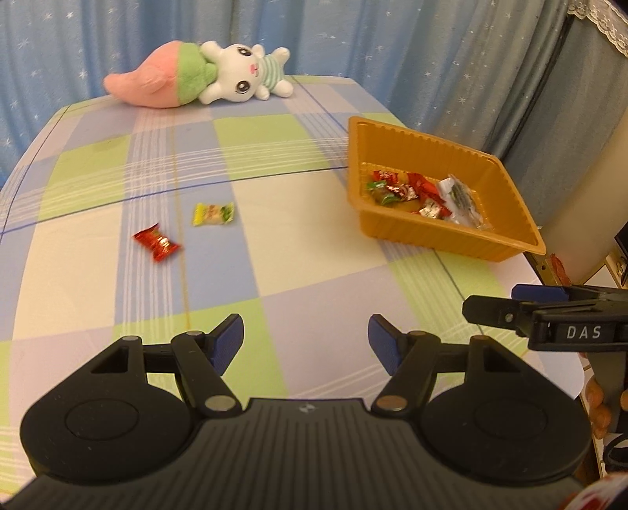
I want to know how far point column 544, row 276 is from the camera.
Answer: about 112.0 centimeters
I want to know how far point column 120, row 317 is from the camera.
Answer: about 23.7 centimeters
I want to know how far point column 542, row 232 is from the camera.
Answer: about 123.2 centimeters
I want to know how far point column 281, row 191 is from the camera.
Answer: about 37.3 centimeters
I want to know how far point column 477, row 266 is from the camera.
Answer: about 34.0 centimeters
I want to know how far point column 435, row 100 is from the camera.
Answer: about 98.5 centimeters
